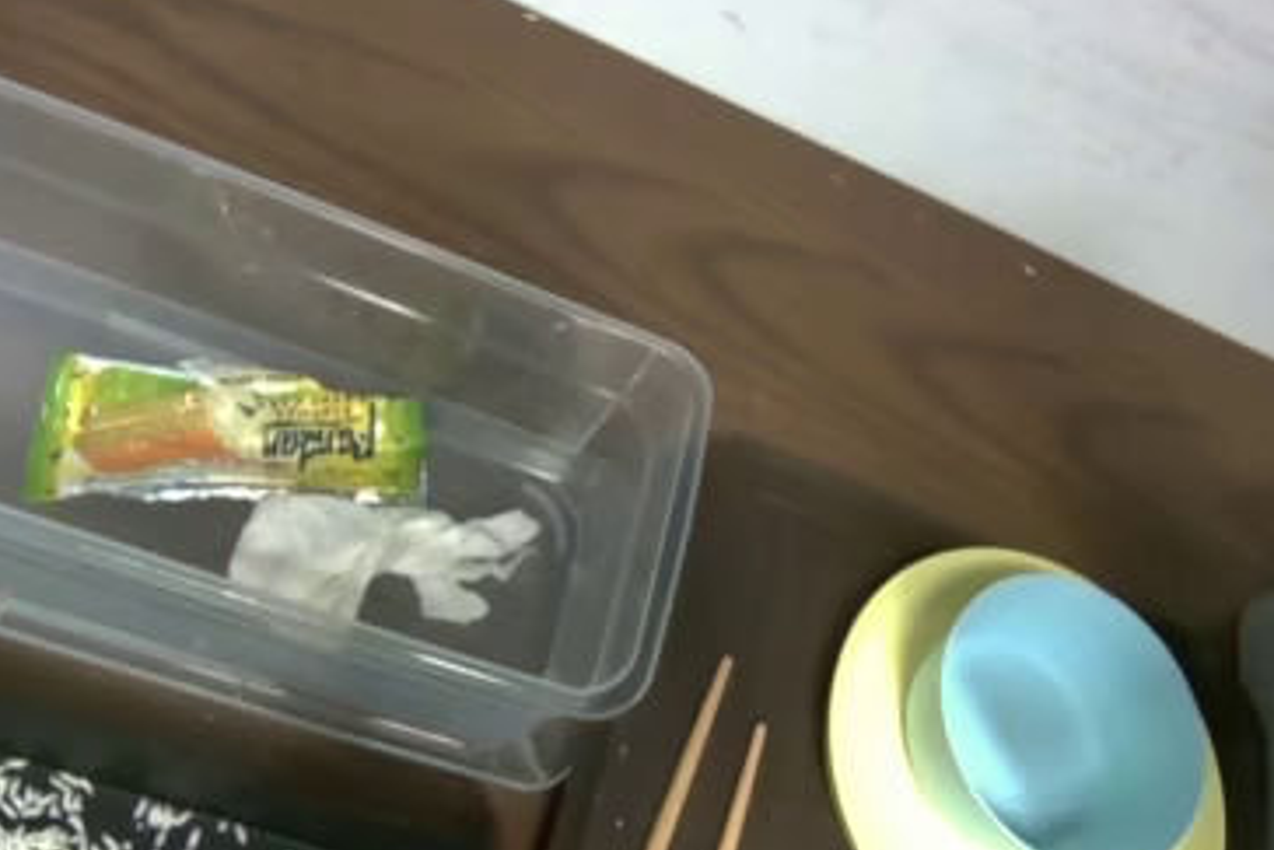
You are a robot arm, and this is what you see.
Looking at the snack wrapper and the light blue bowl, the one further back is the light blue bowl.
The length of the snack wrapper is about 0.133 metres.
Between the light blue bowl near (1072, 711) and the snack wrapper near (201, 428), the distance is 0.372 metres.
